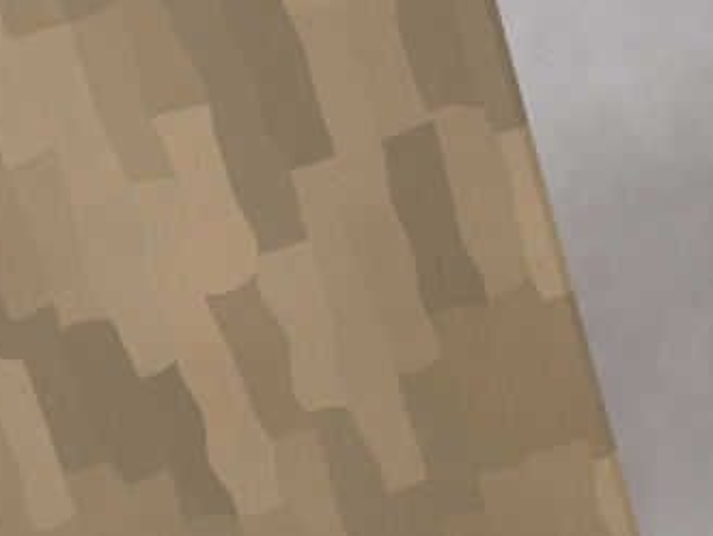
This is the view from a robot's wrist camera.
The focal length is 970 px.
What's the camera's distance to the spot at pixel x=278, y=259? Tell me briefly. Roughly 17.7 cm.
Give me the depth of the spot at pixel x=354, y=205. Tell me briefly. It's 17.4 cm away.
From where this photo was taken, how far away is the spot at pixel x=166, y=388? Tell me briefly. Around 18.3 cm.
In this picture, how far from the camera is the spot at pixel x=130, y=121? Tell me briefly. It's about 17.5 cm away.
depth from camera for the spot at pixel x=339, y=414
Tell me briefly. About 18.1 cm.
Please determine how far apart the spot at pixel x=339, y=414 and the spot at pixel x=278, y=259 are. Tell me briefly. Close to 3.1 cm.
